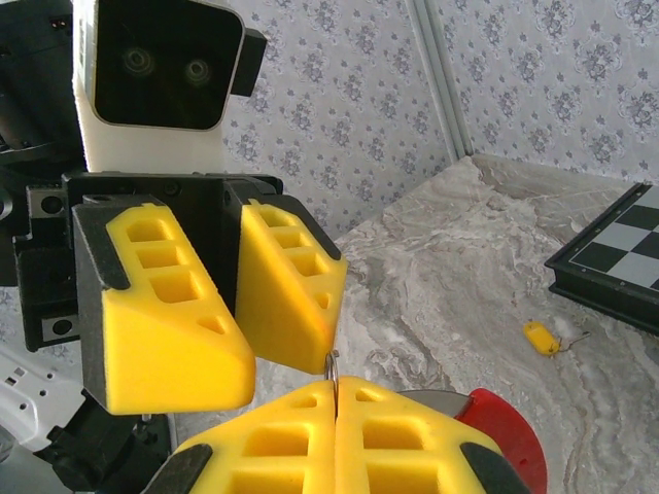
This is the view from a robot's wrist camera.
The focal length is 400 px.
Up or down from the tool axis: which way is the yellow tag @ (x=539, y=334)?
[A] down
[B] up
[A]
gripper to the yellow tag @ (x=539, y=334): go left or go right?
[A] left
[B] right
[B]
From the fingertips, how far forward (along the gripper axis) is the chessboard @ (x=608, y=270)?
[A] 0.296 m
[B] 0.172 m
[A]
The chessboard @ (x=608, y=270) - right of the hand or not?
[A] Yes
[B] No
[A]
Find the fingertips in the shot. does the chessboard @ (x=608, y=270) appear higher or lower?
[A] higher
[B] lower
[A]
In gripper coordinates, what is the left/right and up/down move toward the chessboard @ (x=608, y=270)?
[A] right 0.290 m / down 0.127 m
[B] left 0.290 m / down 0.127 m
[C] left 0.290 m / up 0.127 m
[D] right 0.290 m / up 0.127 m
[A]
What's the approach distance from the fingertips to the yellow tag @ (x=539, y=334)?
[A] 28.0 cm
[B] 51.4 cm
[A]
